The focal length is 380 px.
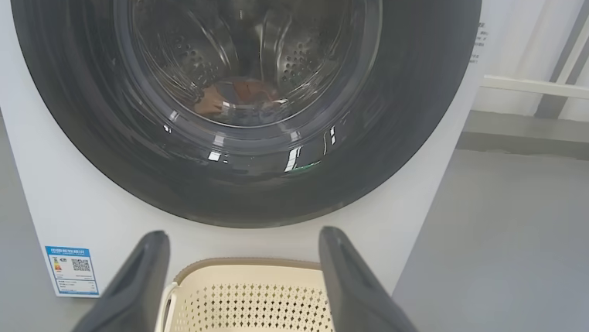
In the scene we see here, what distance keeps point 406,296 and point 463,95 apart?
1.310 feet

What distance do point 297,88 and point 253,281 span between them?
0.296 meters

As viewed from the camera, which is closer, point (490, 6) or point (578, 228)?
point (490, 6)

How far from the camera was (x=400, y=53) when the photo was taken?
422mm

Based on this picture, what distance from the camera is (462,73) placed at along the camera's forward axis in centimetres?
42.5

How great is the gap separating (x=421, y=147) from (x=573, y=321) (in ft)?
1.784

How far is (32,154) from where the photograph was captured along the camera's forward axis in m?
0.440

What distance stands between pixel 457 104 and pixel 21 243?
778 mm

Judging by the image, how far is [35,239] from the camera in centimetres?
67.5

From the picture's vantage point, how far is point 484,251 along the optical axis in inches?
34.56

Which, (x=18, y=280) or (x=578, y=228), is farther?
(x=578, y=228)

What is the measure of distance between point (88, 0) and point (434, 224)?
0.860 metres

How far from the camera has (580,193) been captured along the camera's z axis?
1215mm

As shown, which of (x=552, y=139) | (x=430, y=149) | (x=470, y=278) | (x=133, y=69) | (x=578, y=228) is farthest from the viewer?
(x=552, y=139)

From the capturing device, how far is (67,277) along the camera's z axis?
21.68 inches

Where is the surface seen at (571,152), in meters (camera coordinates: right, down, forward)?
(0.991, -0.045, 1.433)

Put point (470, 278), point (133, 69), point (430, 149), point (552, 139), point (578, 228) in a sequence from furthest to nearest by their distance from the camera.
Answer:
1. point (552, 139)
2. point (578, 228)
3. point (470, 278)
4. point (430, 149)
5. point (133, 69)

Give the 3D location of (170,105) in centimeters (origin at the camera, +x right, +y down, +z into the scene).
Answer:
(-15.4, -7.4, 46.0)

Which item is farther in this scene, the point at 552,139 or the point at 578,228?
the point at 552,139

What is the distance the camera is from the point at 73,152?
1.458 feet

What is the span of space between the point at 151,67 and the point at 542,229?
1.009 meters

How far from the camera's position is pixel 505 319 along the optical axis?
70.3cm

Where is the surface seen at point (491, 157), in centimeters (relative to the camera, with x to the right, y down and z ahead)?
(67.8, -2.6, 136.5)
